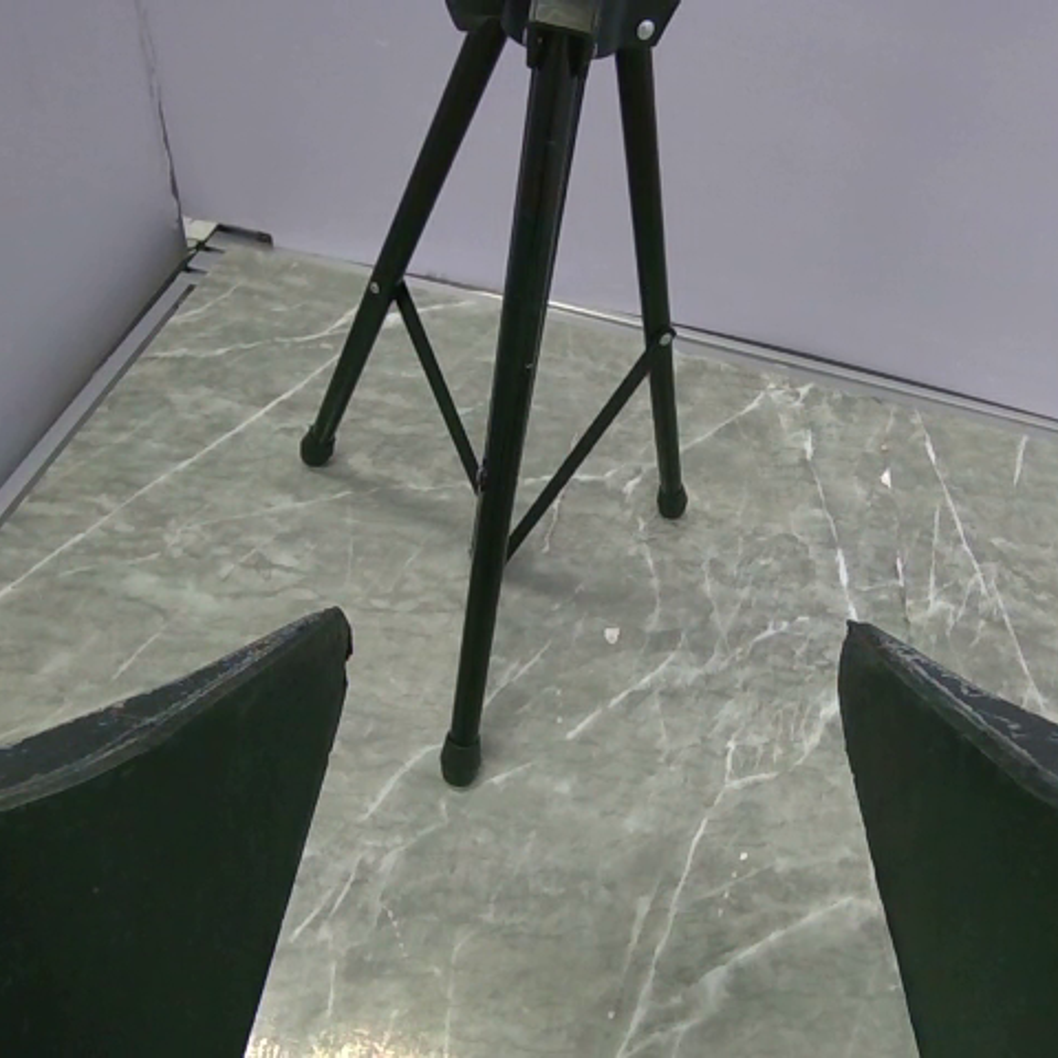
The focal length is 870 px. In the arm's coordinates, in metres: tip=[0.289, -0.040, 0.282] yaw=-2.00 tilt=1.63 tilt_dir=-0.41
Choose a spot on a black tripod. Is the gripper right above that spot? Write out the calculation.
Black tripod: at (576, 42)
Where the gripper would land: (458, 1023)
Error right in the picture ≈ -0.019 m, after correcting for the viewing angle (in raw pixels, the point is right of the landing spot)
Error up in the picture ≈ 0.187 m
Picture right, in the arm's axes = (cos(yaw), sin(yaw)) = (cos(-2.00), sin(-2.00)) = (-0.416, -0.909)
Picture up, in the arm's axes = (-sin(yaw), cos(yaw)) = (0.909, -0.416)
Move = error right × picture right + error up × picture up = -0.019 × (-0.416, -0.909) + 0.187 × (0.909, -0.416) = (0.178, -0.061) m
Target = tip + move = (0.289, -0.040) + (0.178, -0.061) = (0.467, -0.101) m
Distance to move = √(0.178² + (-0.061)²) = 0.188 m
Lined up (within 0.02 m)? 0.188 ≥ 0.02, so no
